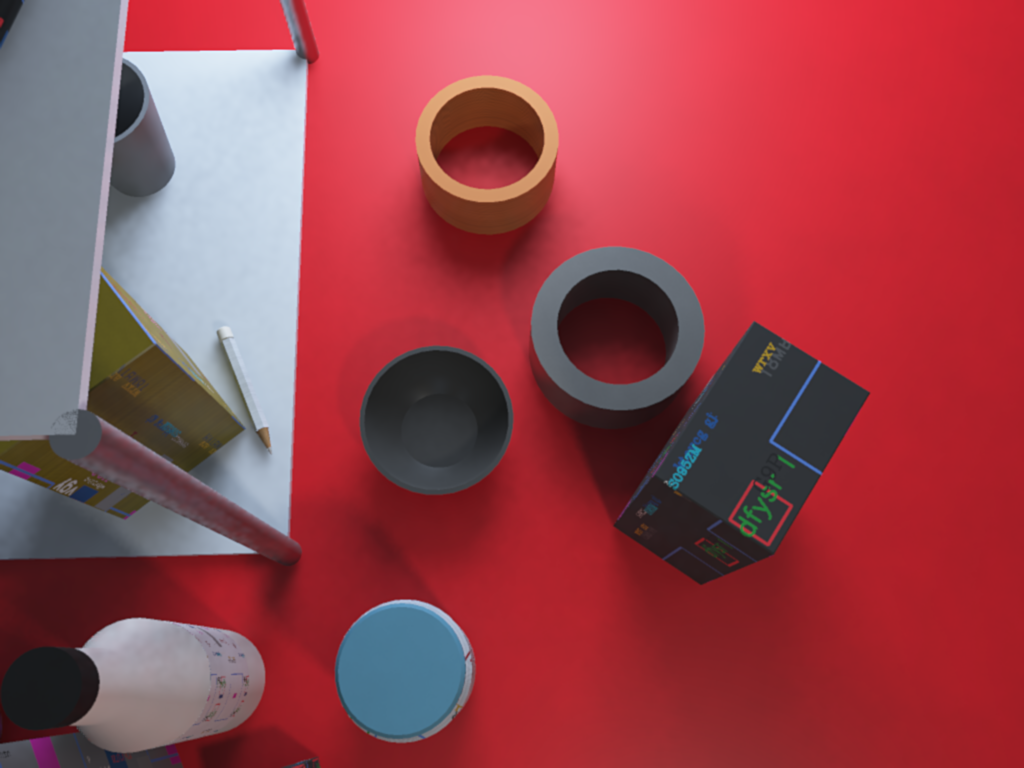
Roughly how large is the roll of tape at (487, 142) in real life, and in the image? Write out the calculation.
Actual size: about 10.4 cm
Edges: (487, 76), (487, 233)
Apparent size = 233 - 76 = 157 px
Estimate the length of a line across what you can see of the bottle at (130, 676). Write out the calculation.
Actual size: about 5.8 cm
Edges: (118, 622), (147, 748)
Apparent size = sqrt((147 - 118)^2 + (748 - 622)^2) = 129 px
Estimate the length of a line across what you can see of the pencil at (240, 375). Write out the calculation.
Actual size: about 9.1 cm
Edges: (221, 327), (271, 453)
Apparent size = sqrt((271 - 221)^2 + (453 - 327)^2) = 136 px
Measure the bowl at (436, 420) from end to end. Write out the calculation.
Actual size: about 9.5 cm
Edges: (359, 420), (512, 420)
Apparent size = 512 - 359 = 153 px
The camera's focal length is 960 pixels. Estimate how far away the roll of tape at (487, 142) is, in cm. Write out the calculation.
Depth = focal length * actual size / apparent size = 960 * 10.4 / 157 = 63.6 cm
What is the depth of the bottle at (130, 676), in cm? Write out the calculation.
Depth = focal length * actual size / apparent size = 960 * 5.8 / 129 = 43.2 cm
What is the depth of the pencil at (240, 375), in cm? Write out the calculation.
Depth = focal length * actual size / apparent size = 960 * 9.1 / 136 = 64.2 cm
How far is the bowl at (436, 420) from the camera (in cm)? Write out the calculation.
Depth = focal length * actual size / apparent size = 960 * 9.5 / 153 = 59.6 cm
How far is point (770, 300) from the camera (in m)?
0.66
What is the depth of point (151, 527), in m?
0.60
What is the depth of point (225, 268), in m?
0.65
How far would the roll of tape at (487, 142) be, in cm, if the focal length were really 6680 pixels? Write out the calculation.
Depth = focal length * actual size / apparent size = 6680 * 10.4 / 157 = 442.5 cm
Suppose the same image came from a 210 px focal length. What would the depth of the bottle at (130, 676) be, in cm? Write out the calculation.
Depth = focal length * actual size / apparent size = 210 * 5.8 / 129 = 9.4 cm
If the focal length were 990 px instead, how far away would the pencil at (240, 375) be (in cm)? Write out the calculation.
Depth = focal length * actual size / apparent size = 990 * 9.1 / 136 = 66.2 cm
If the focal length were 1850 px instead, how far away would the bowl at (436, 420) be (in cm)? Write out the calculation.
Depth = focal length * actual size / apparent size = 1850 * 9.5 / 153 = 114.9 cm
